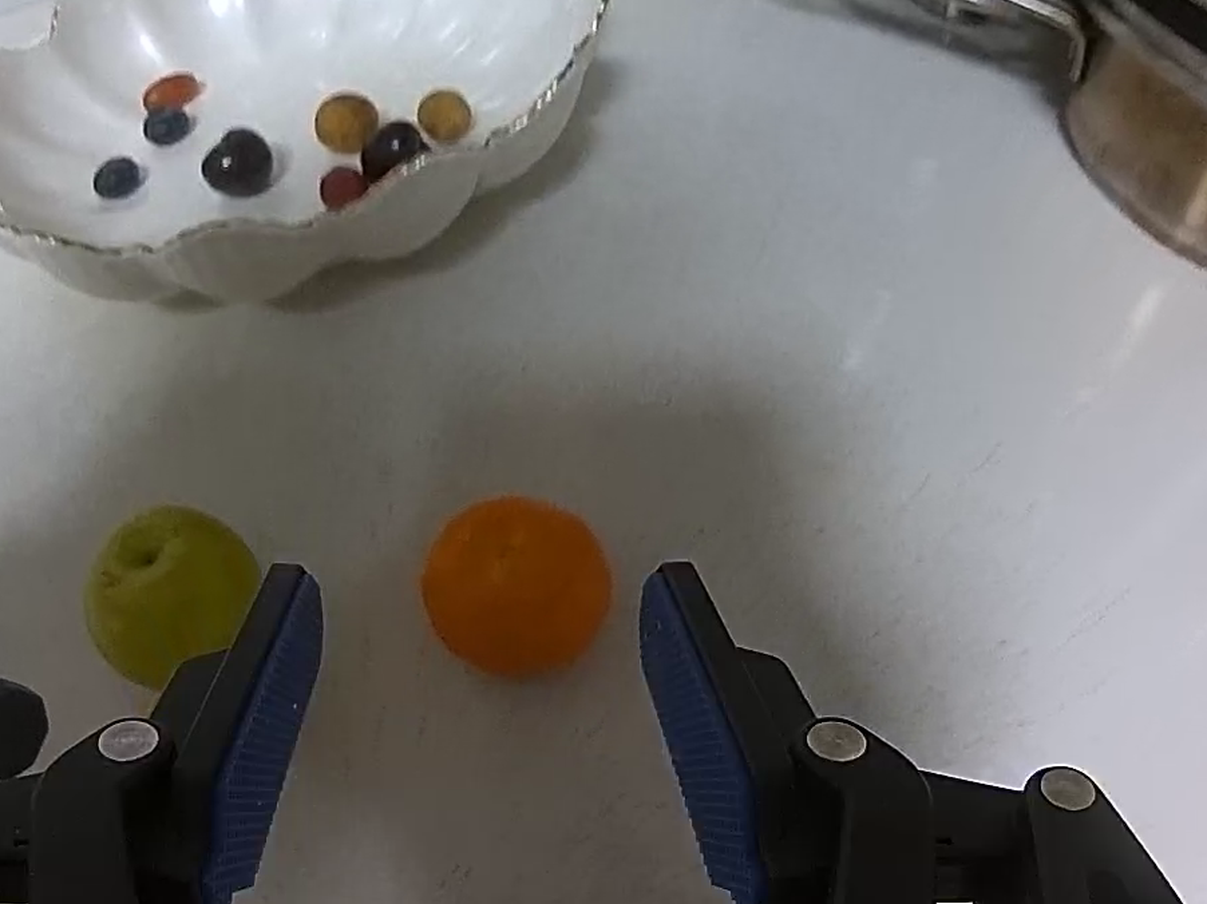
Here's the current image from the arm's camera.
For a two-finger grasp, how wide is the orange fruit @ column 517, row 578 in inches?
about 1.7 inches

Can you tell how far the apple is from the camera in inches?
about 7.0 inches

